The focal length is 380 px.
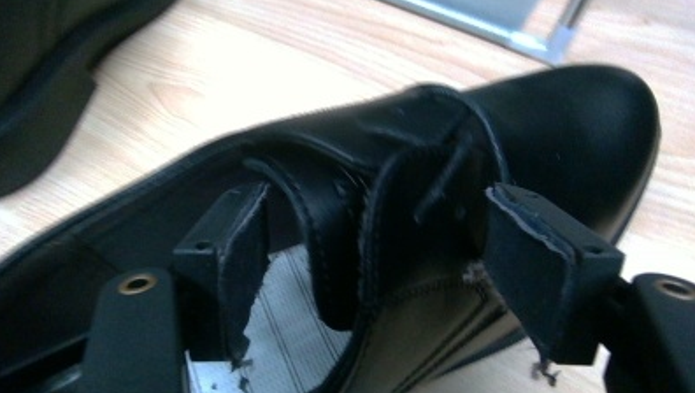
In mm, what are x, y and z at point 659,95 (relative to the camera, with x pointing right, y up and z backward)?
(196, 64, -243)

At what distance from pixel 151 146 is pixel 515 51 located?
0.242 meters

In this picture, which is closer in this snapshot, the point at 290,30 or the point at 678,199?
the point at 678,199

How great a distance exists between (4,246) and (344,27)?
0.786 feet

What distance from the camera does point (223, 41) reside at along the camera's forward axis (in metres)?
0.263

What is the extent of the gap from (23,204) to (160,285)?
193 mm

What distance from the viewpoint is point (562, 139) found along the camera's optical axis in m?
0.145

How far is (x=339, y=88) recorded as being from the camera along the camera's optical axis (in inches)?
9.51

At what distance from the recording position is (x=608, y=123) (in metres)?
0.156

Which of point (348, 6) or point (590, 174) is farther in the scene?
point (348, 6)

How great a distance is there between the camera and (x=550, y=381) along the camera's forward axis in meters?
0.160

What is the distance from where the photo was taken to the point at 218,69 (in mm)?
249

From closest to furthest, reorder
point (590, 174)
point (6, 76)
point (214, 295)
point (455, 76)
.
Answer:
point (214, 295) → point (590, 174) → point (6, 76) → point (455, 76)

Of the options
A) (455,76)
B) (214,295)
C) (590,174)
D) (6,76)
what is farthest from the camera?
(455,76)

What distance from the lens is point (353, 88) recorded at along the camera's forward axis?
242 mm

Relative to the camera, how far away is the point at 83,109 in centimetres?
23.0

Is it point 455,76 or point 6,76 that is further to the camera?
point 455,76

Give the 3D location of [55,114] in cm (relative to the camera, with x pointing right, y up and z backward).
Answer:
(-16.7, 4.7, -21.2)

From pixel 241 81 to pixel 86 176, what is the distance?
10.6 centimetres

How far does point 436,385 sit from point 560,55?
22.5cm

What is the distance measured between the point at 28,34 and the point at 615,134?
0.939 ft

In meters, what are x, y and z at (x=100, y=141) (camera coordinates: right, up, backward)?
(-0.145, 0.033, -0.219)

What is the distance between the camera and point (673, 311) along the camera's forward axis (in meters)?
0.057
